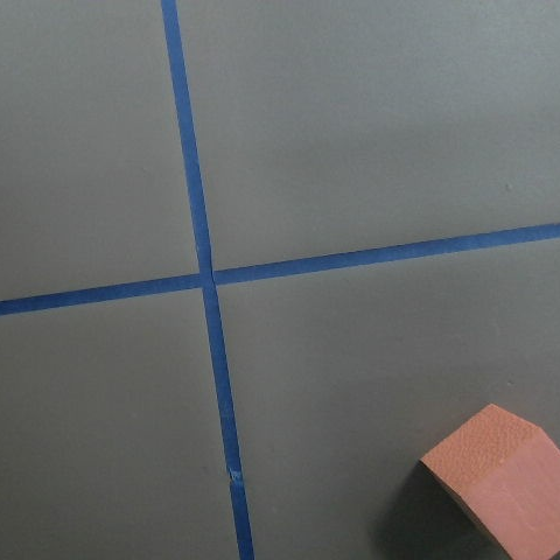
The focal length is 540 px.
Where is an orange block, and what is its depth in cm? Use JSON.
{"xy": [501, 467], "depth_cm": 30.1}
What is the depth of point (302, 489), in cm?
36.2
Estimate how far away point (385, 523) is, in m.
0.362
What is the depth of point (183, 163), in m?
0.358
